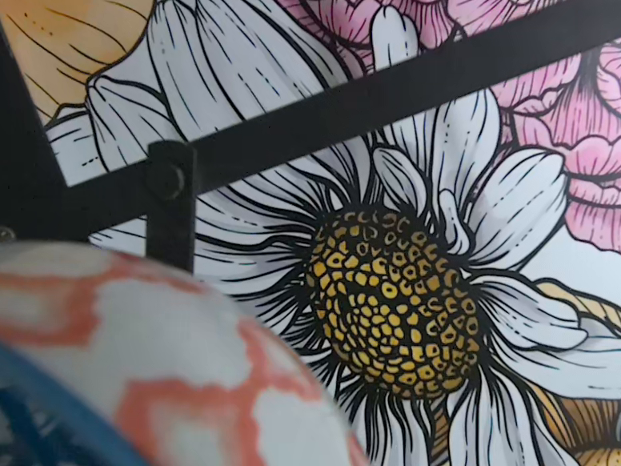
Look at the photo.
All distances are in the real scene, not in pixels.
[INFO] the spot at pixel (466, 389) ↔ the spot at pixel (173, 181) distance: 20.4 cm.
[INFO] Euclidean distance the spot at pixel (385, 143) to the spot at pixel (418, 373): 11.2 cm.
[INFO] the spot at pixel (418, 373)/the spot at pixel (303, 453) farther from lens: The spot at pixel (418, 373).
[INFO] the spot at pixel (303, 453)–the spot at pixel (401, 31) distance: 22.2 cm.
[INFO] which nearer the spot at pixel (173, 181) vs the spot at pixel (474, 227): The spot at pixel (173, 181).
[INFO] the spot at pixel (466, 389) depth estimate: 27.4 cm.
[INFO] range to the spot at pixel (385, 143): 26.1 cm.
